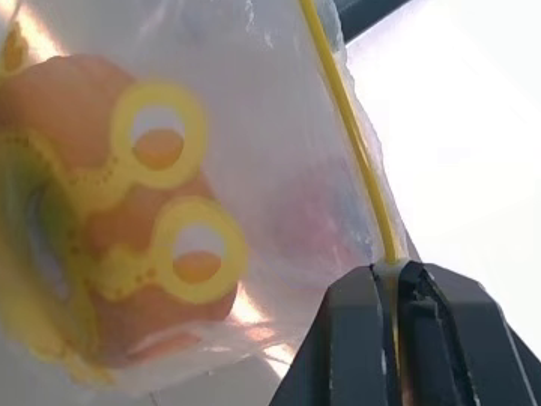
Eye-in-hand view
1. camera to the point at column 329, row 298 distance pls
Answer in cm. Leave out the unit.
8
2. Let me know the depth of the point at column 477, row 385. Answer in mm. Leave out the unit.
63
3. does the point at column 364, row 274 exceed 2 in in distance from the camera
yes
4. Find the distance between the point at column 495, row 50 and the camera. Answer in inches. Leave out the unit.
32
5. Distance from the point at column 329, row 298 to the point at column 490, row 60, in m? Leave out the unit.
0.81
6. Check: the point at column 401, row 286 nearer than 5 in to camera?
yes
